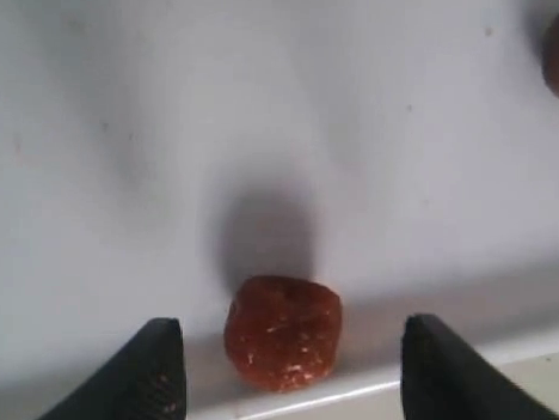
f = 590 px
- pixel 492,183 distance to camera: 14.3 cm
- pixel 1,355 depth from viewpoint: 14.8 cm
- camera-to-pixel 534,208 distance: 14.4 cm
- camera-to-pixel 312,407 distance: 15.1 cm
- measured depth of pixel 176,273: 14.5 cm
- measured depth of pixel 468,77: 13.9 cm
- Euclidean pixel 265,365–pixel 1,355: 6.8 cm
